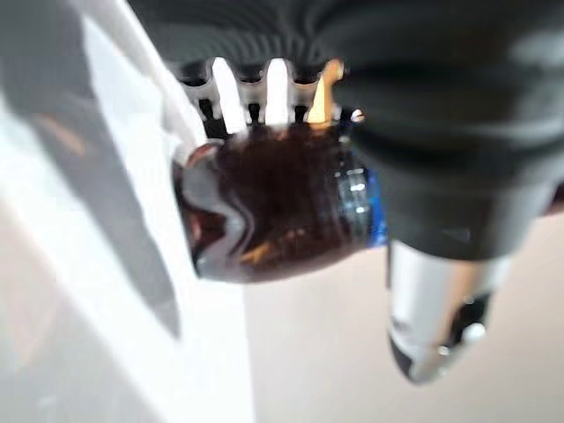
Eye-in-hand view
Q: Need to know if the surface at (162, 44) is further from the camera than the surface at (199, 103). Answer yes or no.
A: no
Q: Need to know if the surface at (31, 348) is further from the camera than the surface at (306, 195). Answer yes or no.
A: no
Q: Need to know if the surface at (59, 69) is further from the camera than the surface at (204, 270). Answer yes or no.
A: no
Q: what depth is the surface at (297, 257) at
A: The camera is 13.7 centimetres from the surface at (297, 257).
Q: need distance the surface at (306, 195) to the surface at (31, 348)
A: Estimated: 10.7 centimetres.
